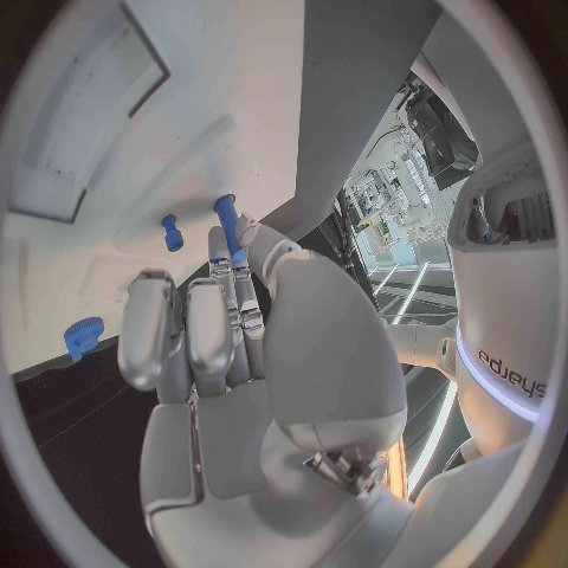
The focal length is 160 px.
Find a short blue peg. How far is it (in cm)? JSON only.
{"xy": [173, 231], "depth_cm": 10.1}
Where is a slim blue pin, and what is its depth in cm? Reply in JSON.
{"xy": [227, 226], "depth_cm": 12.8}
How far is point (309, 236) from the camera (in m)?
0.66
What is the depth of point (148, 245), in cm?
11.2
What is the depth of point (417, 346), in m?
0.32
